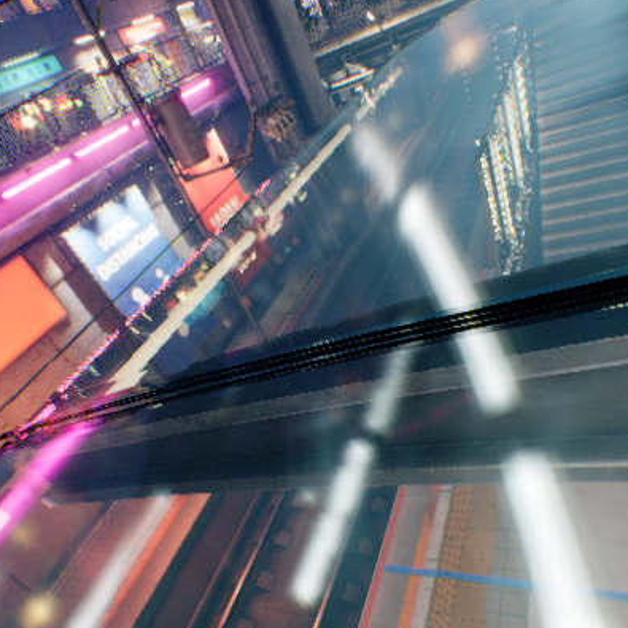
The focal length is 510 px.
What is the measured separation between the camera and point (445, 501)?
8720 mm

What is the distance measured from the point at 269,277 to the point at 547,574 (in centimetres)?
1443

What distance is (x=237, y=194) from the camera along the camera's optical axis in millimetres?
17322

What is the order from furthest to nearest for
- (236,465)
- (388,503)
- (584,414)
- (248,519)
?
1. (248,519)
2. (388,503)
3. (236,465)
4. (584,414)

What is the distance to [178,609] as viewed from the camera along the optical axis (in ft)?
32.6

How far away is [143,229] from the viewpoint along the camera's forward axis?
13662mm

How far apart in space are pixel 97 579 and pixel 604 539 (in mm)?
9849

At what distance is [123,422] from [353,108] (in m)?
5.02

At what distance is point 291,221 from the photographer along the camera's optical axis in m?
21.4

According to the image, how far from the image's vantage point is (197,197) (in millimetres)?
15635

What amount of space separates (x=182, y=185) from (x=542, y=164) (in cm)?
939

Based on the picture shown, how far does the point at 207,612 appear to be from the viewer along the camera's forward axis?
10247mm

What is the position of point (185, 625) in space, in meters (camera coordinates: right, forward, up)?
(-2.63, 9.84, -6.39)

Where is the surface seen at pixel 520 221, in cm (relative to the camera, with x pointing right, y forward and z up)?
(433, 1075, 187)

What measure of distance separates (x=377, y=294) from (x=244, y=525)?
9323mm

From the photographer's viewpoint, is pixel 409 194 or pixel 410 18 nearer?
pixel 410 18

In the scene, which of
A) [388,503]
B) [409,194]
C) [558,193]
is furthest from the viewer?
[409,194]

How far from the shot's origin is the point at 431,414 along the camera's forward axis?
1143mm

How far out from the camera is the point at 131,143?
593 inches

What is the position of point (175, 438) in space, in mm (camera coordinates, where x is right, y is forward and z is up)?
(-440, 1610, -403)

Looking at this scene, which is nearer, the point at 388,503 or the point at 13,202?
the point at 388,503

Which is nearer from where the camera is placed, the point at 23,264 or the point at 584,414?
the point at 584,414

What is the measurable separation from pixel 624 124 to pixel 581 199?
215cm
